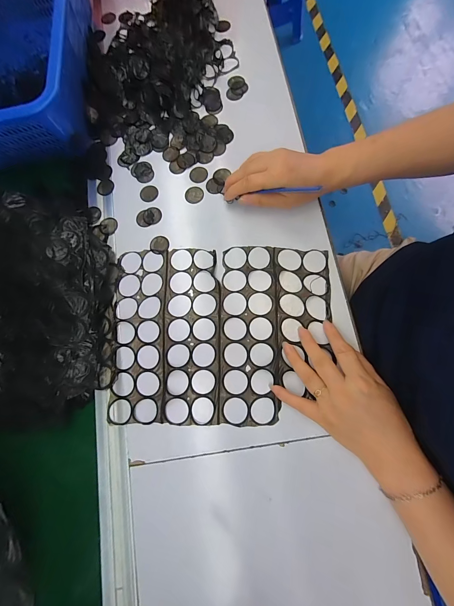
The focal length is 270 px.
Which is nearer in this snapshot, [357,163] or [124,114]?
[357,163]

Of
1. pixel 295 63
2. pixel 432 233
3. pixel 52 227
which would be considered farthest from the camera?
pixel 295 63

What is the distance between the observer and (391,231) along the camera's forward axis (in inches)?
43.06

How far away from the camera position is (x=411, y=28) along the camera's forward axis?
4.314 ft

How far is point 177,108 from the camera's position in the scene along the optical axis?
0.43 metres

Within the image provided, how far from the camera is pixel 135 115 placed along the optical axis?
0.44 meters

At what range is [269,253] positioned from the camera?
0.37 metres

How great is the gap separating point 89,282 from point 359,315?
0.36 m

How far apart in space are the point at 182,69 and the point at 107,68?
0.13 metres

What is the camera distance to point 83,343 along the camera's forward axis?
0.35 m

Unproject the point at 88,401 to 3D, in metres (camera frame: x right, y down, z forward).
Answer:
(-0.181, 0.128, 0.359)

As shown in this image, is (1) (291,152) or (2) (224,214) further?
(2) (224,214)

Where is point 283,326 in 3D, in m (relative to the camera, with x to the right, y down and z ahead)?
(0.073, 0.031, 0.350)

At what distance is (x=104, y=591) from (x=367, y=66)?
6.107 ft

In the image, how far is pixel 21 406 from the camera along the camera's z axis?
334mm

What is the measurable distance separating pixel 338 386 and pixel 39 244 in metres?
0.41

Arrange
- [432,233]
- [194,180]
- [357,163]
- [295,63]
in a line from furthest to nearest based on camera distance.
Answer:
[295,63] > [432,233] > [194,180] > [357,163]

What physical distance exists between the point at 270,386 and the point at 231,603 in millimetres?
243

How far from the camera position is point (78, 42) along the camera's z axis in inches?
17.19

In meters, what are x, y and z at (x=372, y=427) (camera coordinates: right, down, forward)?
(0.143, 0.122, 0.269)

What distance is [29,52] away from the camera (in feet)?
1.62

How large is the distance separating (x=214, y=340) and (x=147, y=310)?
10.1cm

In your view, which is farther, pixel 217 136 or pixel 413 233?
pixel 413 233
